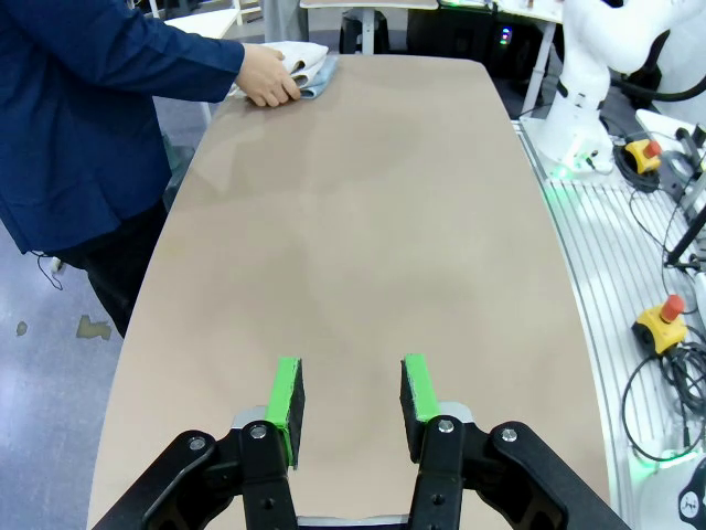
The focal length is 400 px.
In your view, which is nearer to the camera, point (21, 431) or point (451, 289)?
point (451, 289)

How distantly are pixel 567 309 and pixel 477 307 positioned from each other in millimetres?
129

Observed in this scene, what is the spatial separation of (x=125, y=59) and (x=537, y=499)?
0.62m

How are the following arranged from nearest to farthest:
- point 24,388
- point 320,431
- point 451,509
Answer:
1. point 451,509
2. point 320,431
3. point 24,388

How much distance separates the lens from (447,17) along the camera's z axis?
1639 millimetres

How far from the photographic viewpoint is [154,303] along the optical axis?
495 millimetres

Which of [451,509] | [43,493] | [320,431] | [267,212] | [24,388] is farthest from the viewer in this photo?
[24,388]

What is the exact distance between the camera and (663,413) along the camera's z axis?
51.1 centimetres

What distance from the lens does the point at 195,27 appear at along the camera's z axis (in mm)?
1126

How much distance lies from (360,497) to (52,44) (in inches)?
26.23

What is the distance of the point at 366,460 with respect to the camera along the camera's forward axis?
383mm

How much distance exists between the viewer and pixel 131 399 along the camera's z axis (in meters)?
0.42

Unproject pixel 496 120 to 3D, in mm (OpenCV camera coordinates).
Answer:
(284, -296, 716)

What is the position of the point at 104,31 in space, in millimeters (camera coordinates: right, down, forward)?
(-330, -319, 390)

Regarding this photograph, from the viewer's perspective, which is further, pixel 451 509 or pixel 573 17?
pixel 573 17

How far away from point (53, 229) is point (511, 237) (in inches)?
28.58

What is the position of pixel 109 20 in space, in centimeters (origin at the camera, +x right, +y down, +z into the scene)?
(-32.3, -33.4, 38.8)

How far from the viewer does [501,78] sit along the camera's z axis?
237.5cm

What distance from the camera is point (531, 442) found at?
0.09m

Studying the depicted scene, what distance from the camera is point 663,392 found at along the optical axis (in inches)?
20.98

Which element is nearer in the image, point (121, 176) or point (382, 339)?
point (382, 339)

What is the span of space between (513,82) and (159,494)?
9.586ft

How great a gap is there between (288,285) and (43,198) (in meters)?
0.42
